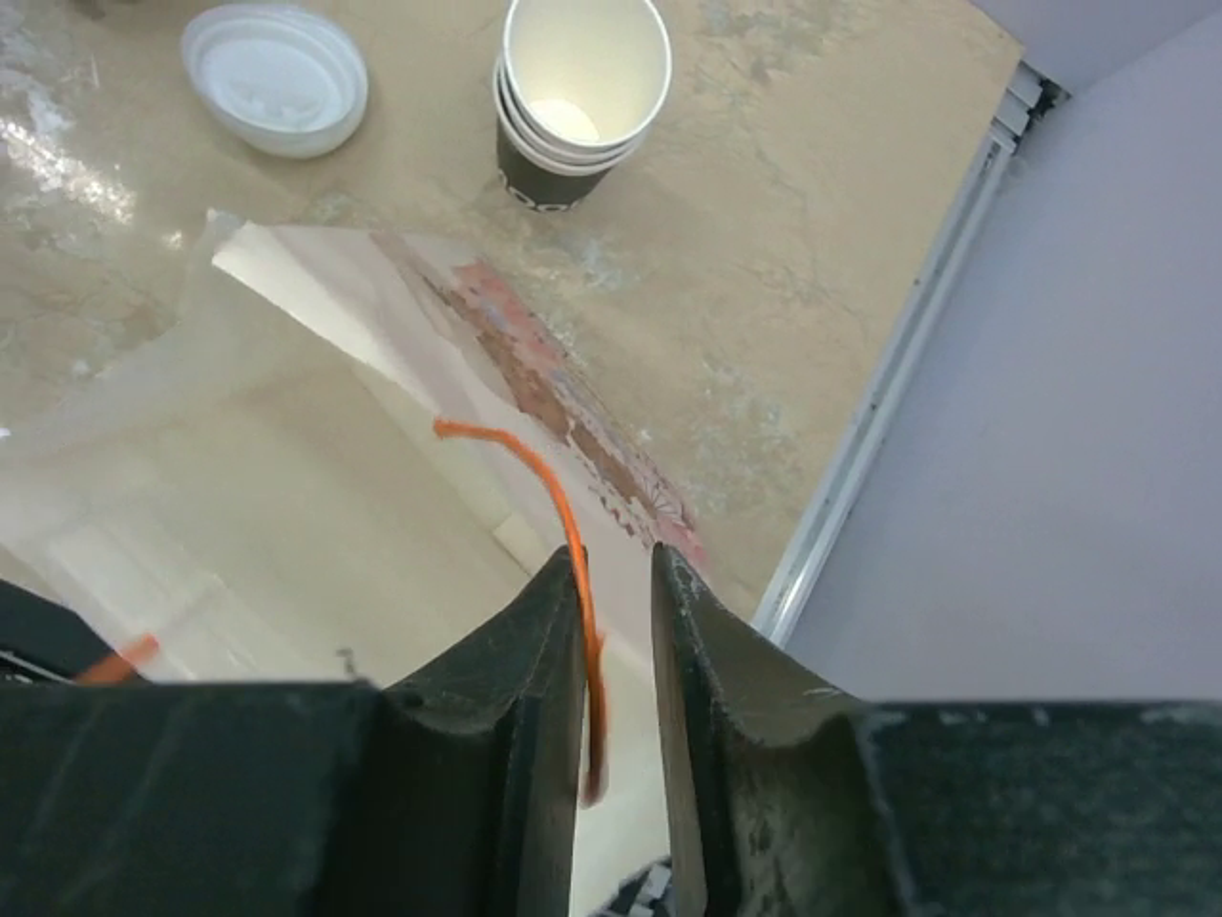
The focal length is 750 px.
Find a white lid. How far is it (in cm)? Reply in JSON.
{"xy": [277, 67], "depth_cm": 44.4}
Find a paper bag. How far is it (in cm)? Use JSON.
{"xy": [379, 520], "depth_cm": 47.0}
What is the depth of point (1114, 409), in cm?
41.1
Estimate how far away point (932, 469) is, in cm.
53.1
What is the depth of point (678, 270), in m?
0.527
